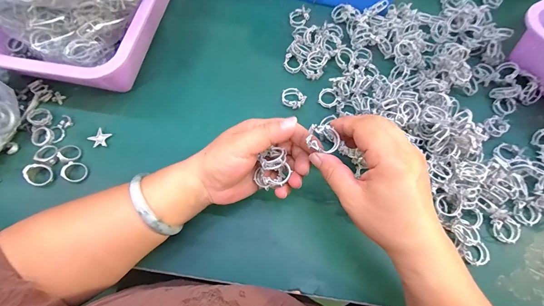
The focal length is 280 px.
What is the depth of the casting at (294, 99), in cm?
36.7
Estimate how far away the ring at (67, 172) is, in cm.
32.1
